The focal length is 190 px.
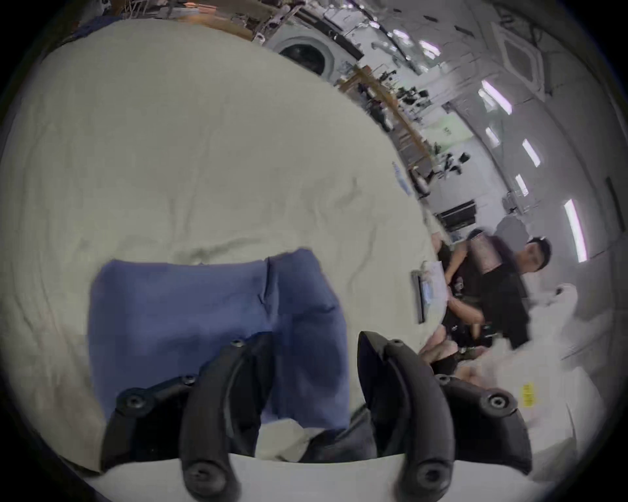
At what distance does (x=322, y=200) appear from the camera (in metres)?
0.299

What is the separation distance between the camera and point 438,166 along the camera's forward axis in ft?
10.262

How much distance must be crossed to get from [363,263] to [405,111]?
455.8 cm

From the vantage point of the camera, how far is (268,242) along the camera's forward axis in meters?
0.207

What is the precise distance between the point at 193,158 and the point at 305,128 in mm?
261

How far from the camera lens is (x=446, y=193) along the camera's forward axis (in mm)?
3873

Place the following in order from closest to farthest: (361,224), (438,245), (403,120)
(361,224)
(438,245)
(403,120)

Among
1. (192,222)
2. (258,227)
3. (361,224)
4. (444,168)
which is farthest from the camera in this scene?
(444,168)

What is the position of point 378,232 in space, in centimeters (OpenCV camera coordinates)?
(14.7, -4.3, 40.7)

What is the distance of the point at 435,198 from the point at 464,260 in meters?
4.212

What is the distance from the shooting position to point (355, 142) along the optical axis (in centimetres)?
51.5

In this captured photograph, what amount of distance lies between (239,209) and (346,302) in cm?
19.5

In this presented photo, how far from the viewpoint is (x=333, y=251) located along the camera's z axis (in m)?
0.280

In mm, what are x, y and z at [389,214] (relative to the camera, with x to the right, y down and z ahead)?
(215, -107, 499)

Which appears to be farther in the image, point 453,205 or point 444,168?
point 453,205

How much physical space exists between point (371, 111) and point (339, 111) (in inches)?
157.72

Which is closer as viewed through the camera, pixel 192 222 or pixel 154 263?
pixel 154 263

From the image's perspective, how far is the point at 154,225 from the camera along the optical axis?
12.7 cm

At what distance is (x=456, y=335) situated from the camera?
31.25 inches

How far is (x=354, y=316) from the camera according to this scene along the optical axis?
0.885 feet

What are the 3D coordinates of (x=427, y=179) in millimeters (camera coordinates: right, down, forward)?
(2576, -1636, 3520)

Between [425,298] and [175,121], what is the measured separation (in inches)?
28.12

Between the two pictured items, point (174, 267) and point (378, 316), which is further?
point (378, 316)
